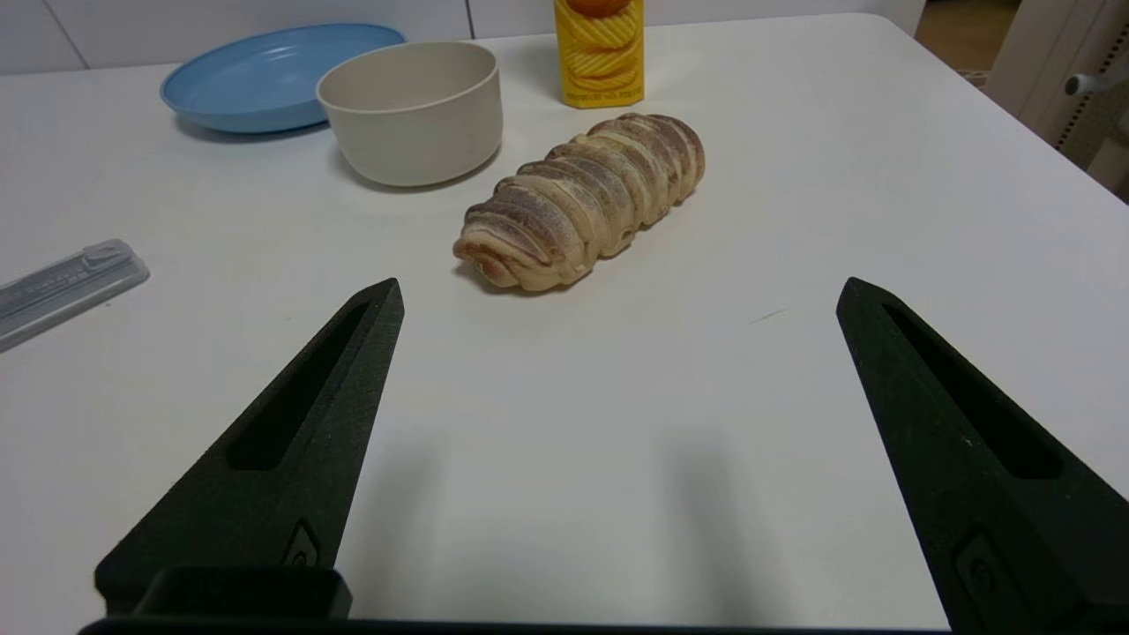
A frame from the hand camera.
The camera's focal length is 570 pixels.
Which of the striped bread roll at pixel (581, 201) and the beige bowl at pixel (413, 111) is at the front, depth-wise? striped bread roll
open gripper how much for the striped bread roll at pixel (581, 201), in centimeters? 6.2
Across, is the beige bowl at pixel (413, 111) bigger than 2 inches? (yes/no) yes
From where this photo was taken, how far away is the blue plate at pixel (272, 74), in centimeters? 52.8
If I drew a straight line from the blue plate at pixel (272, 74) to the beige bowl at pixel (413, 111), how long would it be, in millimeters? 307
